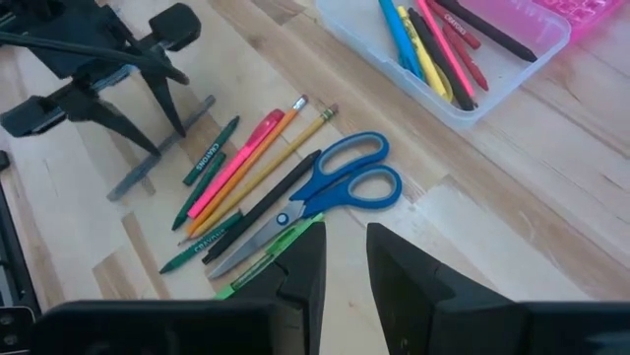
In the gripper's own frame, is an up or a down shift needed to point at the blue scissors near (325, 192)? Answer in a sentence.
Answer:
In the end effector's frame, the vertical direction toward the blue scissors near (325, 192) is down.
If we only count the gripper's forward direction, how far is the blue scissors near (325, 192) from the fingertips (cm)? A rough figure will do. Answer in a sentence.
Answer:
The approach depth from the fingertips to the blue scissors near (325, 192) is about 16 cm.
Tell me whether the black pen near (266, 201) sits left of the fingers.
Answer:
Yes
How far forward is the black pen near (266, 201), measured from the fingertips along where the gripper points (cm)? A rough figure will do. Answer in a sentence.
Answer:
Counting only the direction the gripper points, the black pen near (266, 201) is ahead of the jaw tips by 17 cm.
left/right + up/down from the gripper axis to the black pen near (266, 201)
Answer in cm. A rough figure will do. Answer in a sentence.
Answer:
The sideways and vertical offset from the gripper's axis to the black pen near (266, 201) is 6 cm to the left and 6 cm down.
